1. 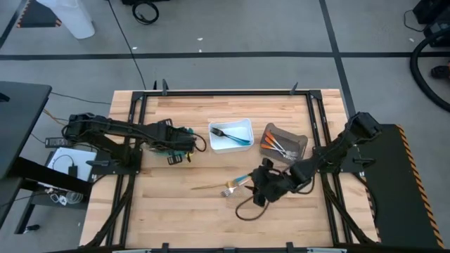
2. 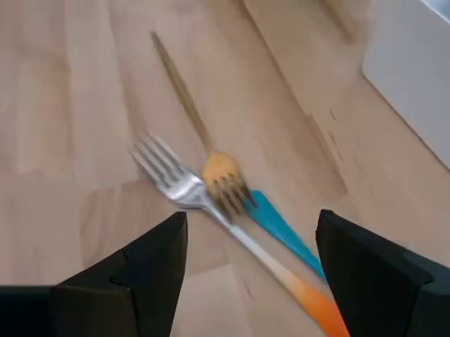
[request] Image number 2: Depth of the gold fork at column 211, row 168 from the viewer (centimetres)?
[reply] about 22.2 cm
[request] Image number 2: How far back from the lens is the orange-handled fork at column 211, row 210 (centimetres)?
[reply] about 20.7 cm
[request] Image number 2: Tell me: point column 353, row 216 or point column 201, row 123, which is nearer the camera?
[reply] point column 353, row 216
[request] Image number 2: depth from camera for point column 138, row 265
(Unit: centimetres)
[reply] about 6.5 cm
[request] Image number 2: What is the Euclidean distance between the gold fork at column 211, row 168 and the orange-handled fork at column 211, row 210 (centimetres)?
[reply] about 3.3 cm
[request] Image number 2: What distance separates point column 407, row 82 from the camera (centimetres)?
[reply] about 21.7 cm
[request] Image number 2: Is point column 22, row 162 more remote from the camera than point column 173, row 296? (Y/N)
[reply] Y
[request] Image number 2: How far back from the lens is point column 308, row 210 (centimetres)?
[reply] about 20.7 cm
